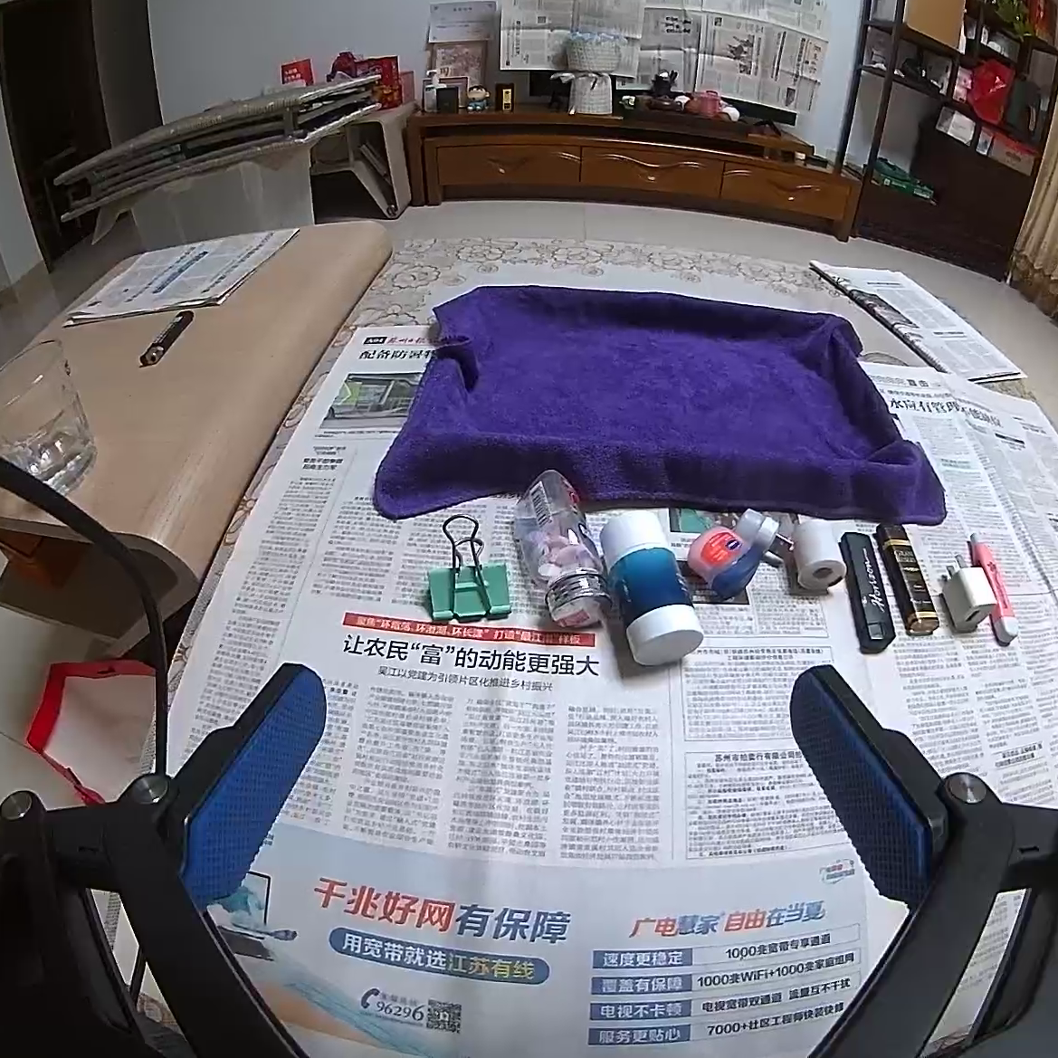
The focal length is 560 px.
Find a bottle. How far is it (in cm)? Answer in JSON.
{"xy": [651, 598], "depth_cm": 25.7}
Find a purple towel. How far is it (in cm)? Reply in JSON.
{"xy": [656, 398], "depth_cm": 40.4}
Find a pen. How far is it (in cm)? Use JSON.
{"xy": [168, 337], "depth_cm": 38.3}
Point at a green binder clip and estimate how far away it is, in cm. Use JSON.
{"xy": [465, 590], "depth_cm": 28.1}
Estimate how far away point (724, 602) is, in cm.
29.3
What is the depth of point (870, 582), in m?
0.29
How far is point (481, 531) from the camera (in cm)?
32.2
